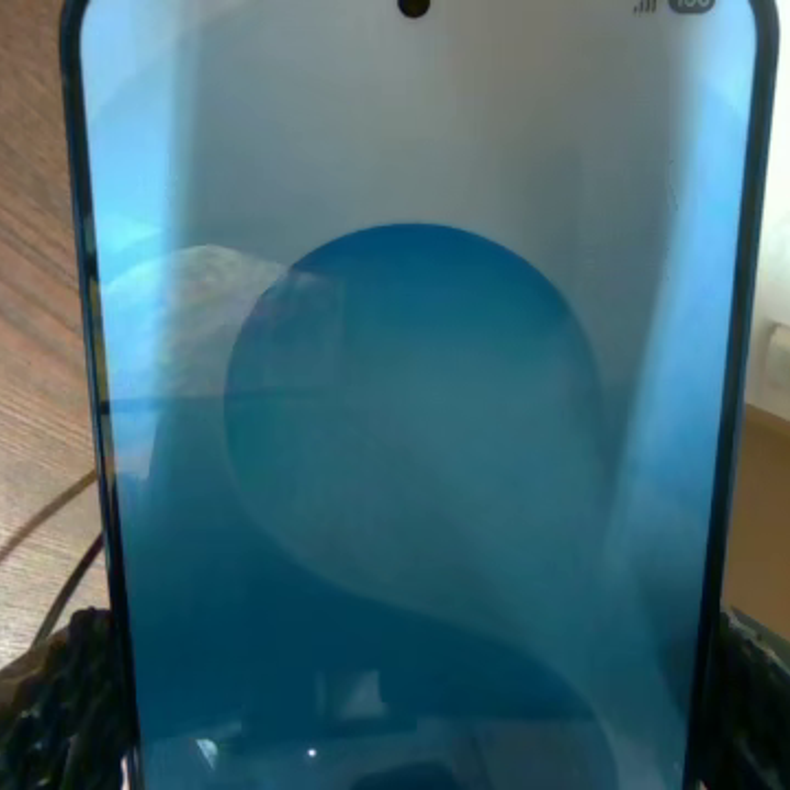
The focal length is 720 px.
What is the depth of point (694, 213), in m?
0.076
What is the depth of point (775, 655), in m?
0.078
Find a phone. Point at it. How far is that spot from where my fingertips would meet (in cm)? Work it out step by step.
Where the fingertips would meet: at (411, 648), depth ≈ 9.5 cm
Phone: at (420, 194), depth ≈ 7.5 cm
Forward = object depth - fingertip depth = 7.5 - 9.5 = -2.0 cm
Right of the fingertips ≈ 0.1 cm
Down from the fingertips ≈ -5.5 cm
Straight-line distance = √(forward² + right² + down²) = √((-2.0)² + 0.1² + (-5.5)²) = 5.9 cm
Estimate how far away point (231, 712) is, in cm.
8.7
